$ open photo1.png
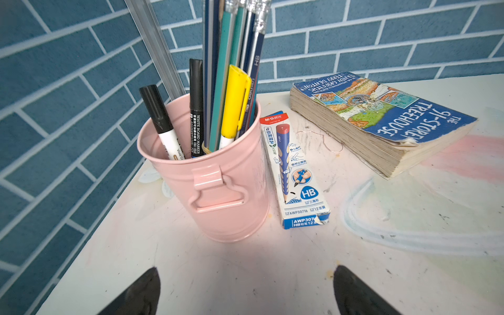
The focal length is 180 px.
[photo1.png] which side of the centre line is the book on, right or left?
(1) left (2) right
2
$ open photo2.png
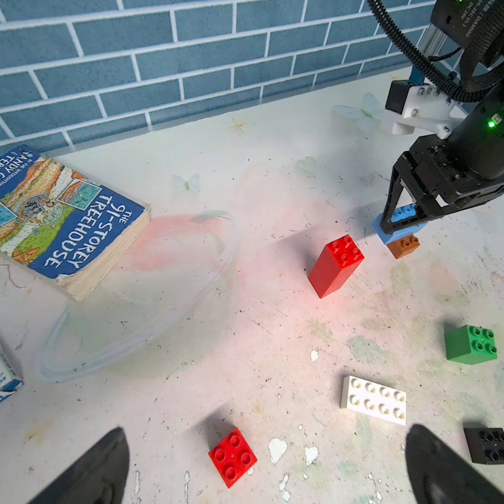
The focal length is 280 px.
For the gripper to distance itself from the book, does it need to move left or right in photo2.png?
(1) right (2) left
1
